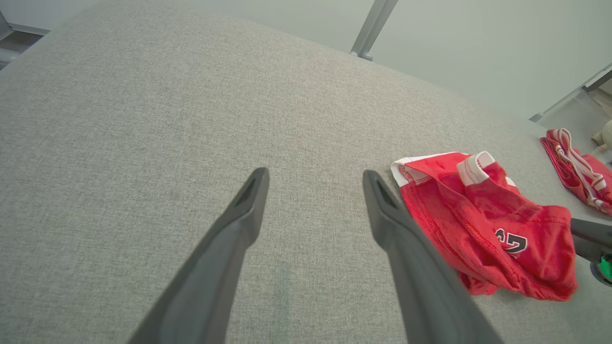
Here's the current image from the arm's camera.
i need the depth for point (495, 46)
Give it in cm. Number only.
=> 72.6
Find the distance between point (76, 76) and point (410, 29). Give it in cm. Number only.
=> 76.2
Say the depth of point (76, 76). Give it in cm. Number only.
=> 21.8
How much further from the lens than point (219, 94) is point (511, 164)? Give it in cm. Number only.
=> 11.1
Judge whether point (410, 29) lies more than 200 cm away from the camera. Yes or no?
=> no
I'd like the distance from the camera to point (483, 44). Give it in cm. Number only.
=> 71.8
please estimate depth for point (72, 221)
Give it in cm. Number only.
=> 15.4
